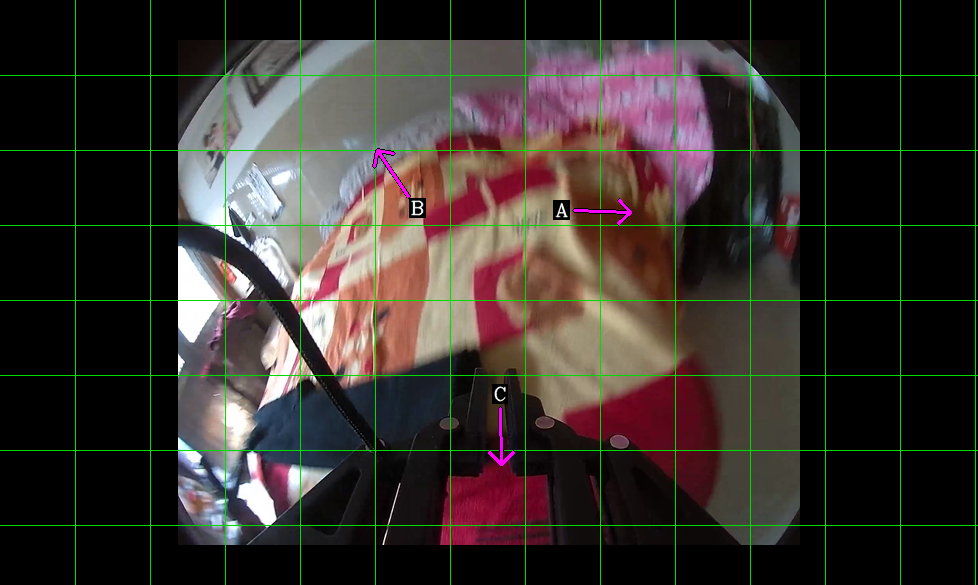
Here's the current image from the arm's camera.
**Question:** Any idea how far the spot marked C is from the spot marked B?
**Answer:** ~128.6 centimetres

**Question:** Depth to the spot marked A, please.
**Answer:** Somewhere near 34.5 centimetres.

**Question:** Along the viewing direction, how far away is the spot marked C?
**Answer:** 14.8 centimetres from the camera.

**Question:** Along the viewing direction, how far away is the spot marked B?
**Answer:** Around 86.2 centimetres.

